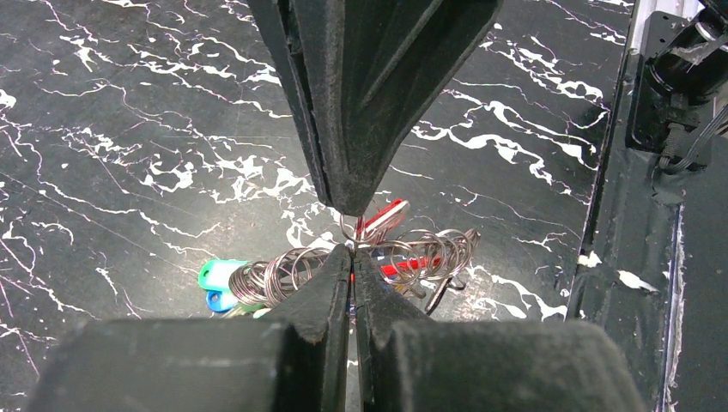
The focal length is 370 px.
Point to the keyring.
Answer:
(275,276)

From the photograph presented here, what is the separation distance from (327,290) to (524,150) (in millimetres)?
295

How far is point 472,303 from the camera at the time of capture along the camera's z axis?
272 millimetres

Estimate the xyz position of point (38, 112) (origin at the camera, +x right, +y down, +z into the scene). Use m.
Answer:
(-0.287, -0.087, 0.329)

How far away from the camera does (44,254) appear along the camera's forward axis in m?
0.28

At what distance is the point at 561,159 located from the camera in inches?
12.98

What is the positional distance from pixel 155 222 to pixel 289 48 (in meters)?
0.25

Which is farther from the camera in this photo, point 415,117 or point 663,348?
point 663,348

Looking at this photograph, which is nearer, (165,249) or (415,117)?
(415,117)

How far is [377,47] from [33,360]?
0.987ft

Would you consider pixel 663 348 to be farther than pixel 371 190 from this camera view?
Yes

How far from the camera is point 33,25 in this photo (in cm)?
37.6

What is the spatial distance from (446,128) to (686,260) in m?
0.22

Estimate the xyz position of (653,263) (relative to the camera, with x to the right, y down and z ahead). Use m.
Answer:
(0.237, 0.043, 0.292)

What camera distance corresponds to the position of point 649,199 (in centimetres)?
31.8

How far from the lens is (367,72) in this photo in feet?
0.33

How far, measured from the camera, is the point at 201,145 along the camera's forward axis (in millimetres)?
321

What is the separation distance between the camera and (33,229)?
0.28 m
